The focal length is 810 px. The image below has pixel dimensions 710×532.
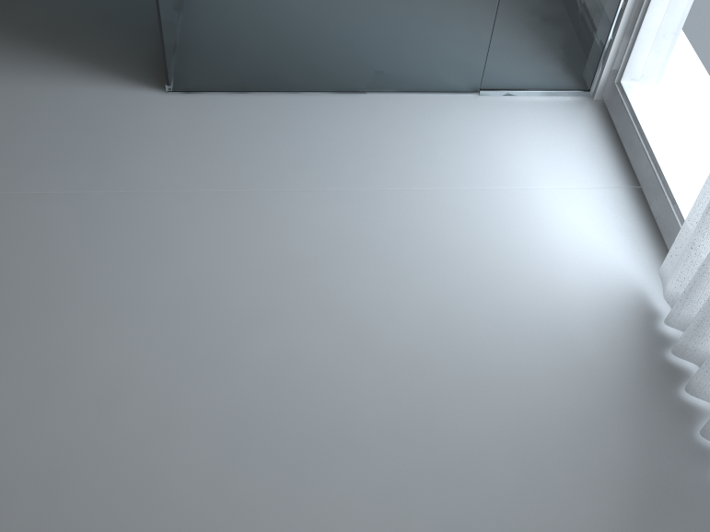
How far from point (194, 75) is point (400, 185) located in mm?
618

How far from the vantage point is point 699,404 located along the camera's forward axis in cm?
166

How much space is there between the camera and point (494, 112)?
7.15 feet

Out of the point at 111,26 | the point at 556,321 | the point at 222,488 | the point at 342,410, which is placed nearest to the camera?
the point at 222,488

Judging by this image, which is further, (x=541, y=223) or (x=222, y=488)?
(x=541, y=223)

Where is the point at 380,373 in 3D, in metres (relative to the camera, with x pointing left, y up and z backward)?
(-0.05, -0.21, -1.66)

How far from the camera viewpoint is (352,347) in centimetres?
170

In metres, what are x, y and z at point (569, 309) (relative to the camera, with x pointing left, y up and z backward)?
(-0.47, -0.10, -1.79)

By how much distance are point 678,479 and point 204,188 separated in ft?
3.91

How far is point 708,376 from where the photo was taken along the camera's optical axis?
1589 millimetres

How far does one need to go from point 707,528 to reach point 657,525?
0.31 ft

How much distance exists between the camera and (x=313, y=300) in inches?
69.4

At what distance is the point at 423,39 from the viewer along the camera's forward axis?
206cm

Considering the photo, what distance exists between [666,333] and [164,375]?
3.45 feet

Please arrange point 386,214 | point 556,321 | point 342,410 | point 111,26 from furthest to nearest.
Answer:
point 111,26
point 386,214
point 556,321
point 342,410

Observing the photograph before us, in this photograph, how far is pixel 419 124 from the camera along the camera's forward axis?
2.13 metres

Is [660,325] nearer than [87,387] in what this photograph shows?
No

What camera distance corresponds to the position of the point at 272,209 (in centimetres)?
191

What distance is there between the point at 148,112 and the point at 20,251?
501mm

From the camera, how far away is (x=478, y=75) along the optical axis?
7.11 feet

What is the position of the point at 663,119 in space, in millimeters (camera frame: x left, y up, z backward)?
(-780, 368, -1993)

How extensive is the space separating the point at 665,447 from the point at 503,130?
91cm

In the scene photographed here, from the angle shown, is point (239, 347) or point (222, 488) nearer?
point (222, 488)
